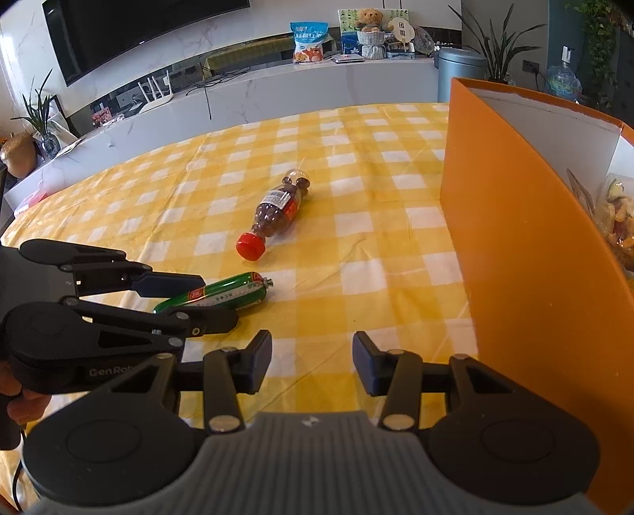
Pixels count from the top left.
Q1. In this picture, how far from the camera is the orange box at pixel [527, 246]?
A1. 10.3 cm

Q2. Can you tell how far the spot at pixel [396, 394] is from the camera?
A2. 6.9 cm

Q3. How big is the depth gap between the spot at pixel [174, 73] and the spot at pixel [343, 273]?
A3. 106.5 cm

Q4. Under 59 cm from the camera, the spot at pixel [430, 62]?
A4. No

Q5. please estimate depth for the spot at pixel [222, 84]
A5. 122.1 cm

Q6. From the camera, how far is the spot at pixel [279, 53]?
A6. 131.2 cm

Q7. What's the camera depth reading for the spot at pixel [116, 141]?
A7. 129.3 cm

